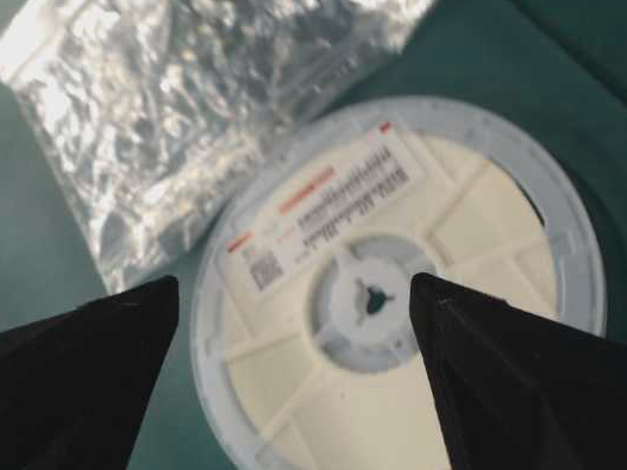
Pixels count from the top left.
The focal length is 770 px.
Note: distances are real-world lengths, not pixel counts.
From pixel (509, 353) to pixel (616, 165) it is 22 cm.
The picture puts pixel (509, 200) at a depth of 31 cm.
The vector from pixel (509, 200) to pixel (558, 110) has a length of 4 cm.
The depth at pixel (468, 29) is 34 cm.
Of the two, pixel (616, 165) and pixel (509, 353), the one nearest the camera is pixel (509, 353).
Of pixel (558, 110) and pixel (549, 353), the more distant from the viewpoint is pixel (558, 110).
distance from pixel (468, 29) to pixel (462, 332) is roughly 26 cm
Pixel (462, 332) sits 12 cm from the camera.
